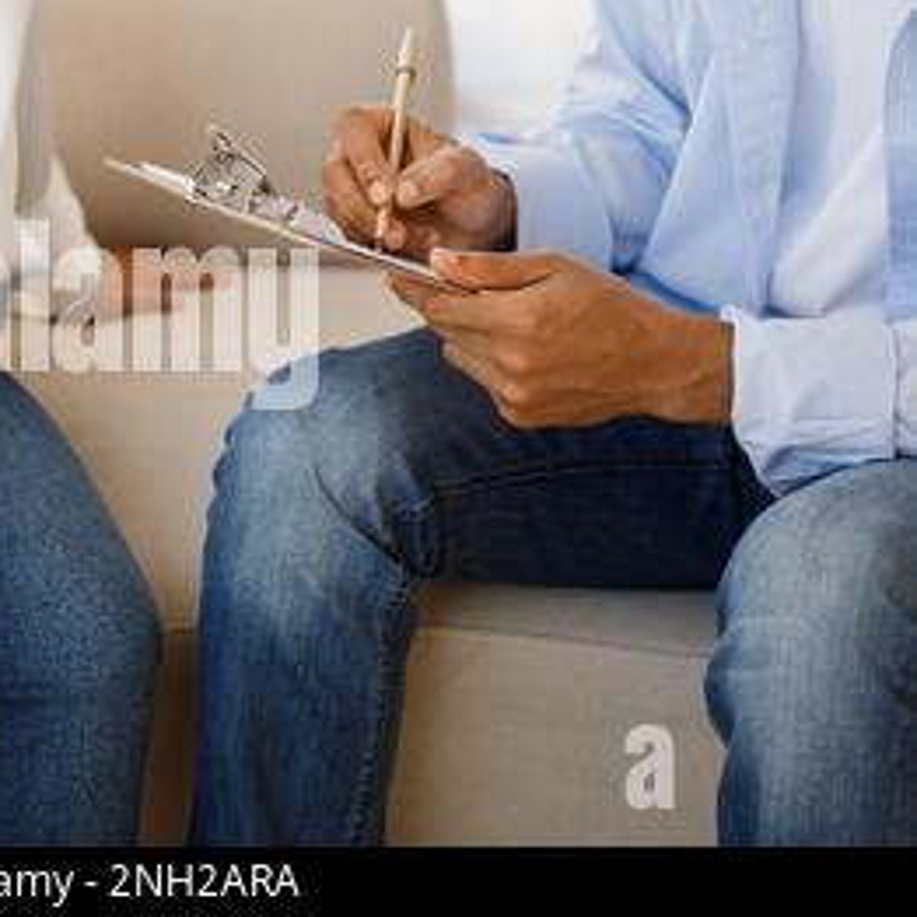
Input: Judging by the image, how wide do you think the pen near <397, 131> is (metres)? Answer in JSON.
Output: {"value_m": 0.01}
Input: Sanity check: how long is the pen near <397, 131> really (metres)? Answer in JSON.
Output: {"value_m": 0.16}
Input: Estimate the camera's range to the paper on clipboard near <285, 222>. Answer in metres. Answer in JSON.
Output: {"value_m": 2.26}
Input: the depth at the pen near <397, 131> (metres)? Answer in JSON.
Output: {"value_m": 2.41}
